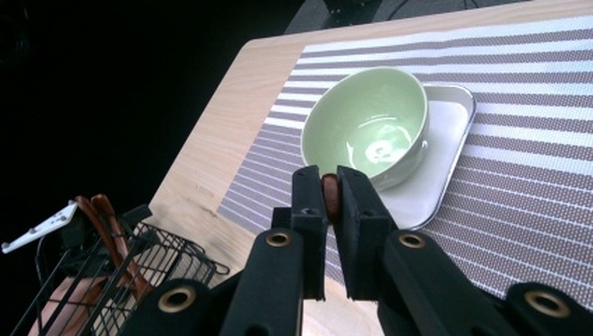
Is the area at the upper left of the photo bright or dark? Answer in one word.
Dark
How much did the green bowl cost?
Can't tell from the photo.
Is the point at (332, 196) farther from the camera than the surface at (126, 132)?
No
What is the direct line distance between the point at (332, 196) and the surface at (543, 130) in centimeters?
About 24.0 cm
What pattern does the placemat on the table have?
It has grey and white stripes of varying widths.
Based on this photo, what's the distance between the surface at (126, 132) and the surface at (155, 153) in centimeters?
About 12.5 cm
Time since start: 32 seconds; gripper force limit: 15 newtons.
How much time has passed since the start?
32 seconds have passed since the start.
